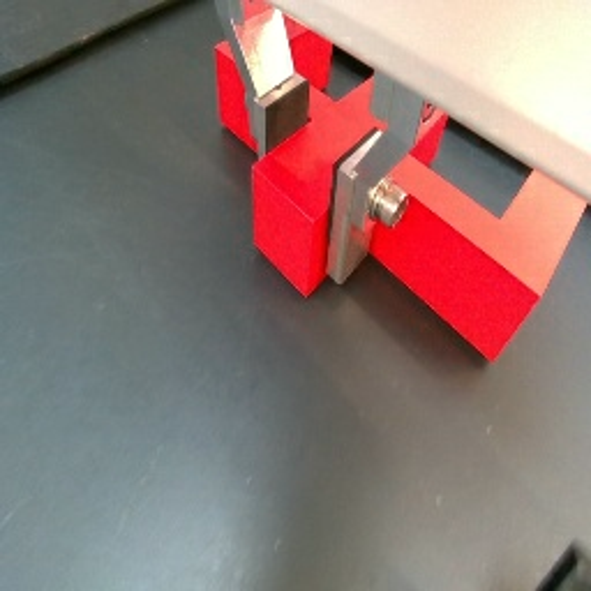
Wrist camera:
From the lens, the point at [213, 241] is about 0.156 meters away.
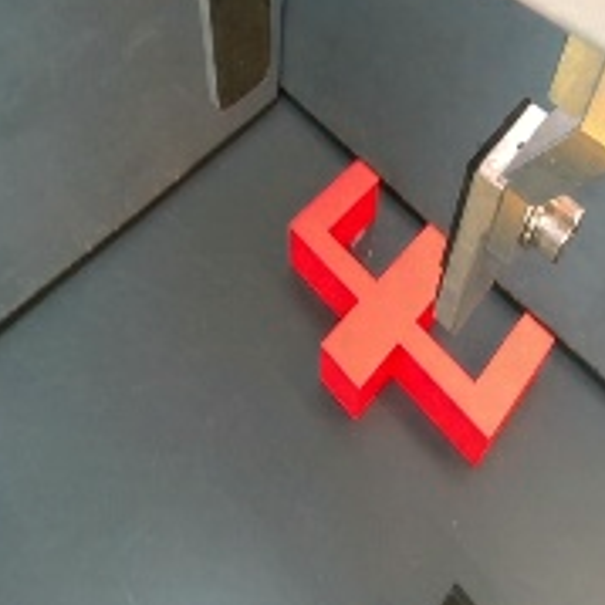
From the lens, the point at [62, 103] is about 0.344 meters away.
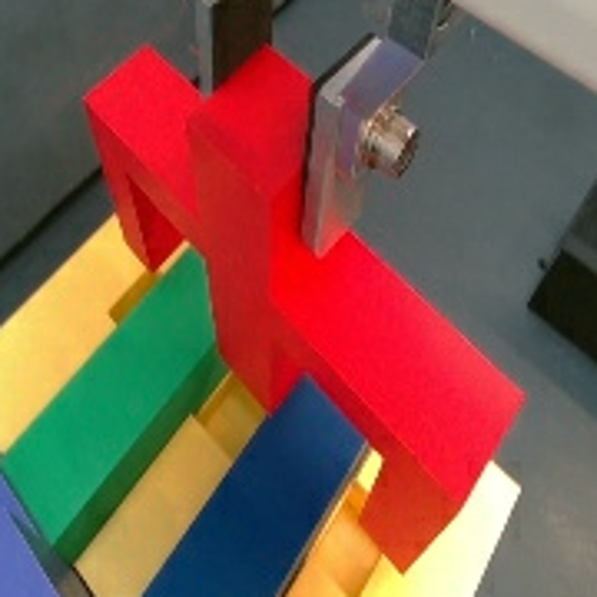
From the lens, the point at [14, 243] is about 0.338 meters away.
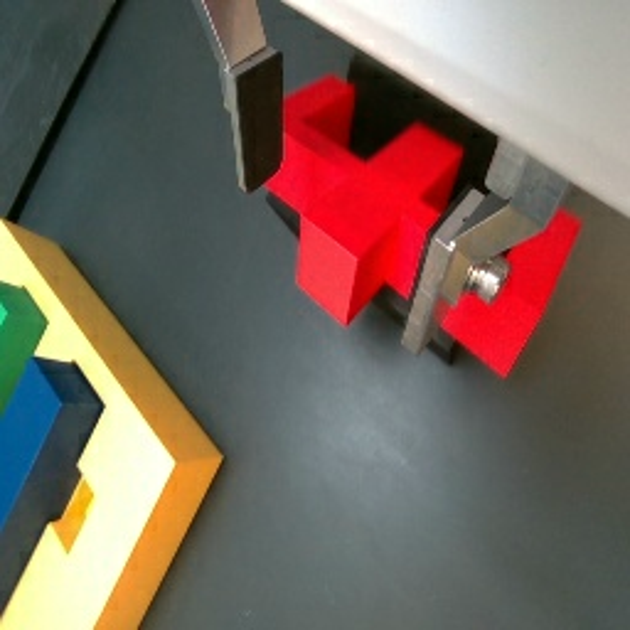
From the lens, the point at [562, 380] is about 0.204 meters away.
